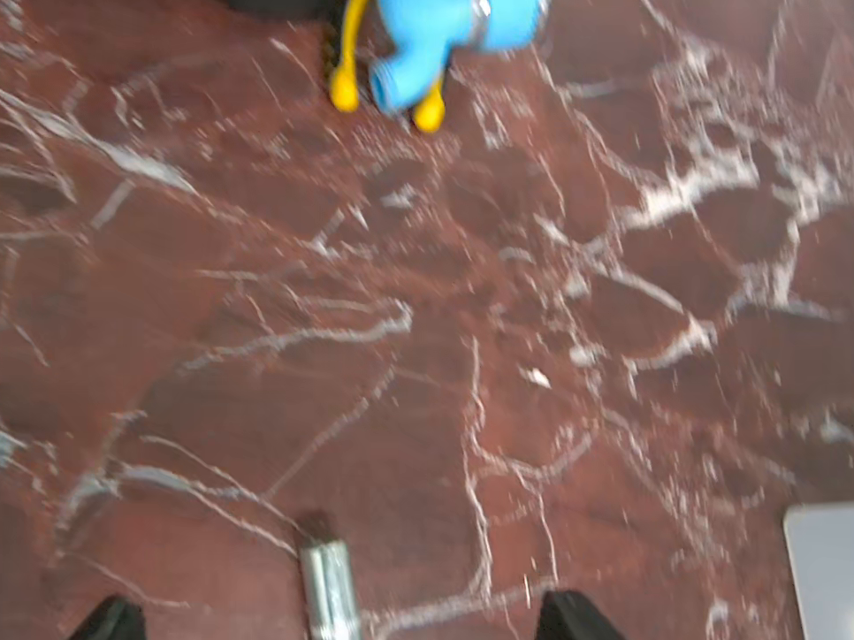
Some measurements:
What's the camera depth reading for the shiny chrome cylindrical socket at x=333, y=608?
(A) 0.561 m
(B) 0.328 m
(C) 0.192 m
C
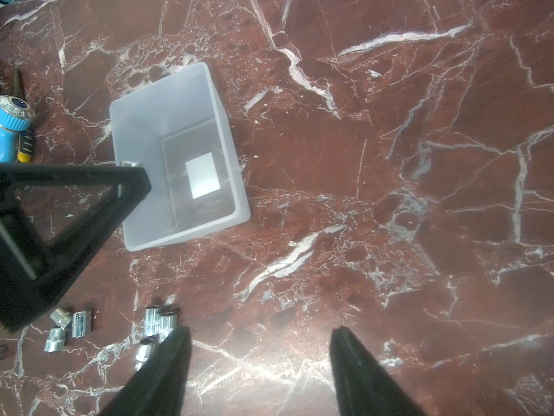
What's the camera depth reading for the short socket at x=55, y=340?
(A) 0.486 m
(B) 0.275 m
B
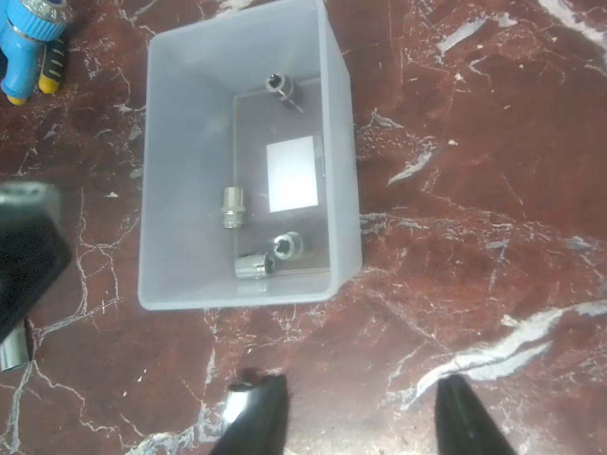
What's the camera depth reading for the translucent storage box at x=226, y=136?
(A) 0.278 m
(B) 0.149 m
A
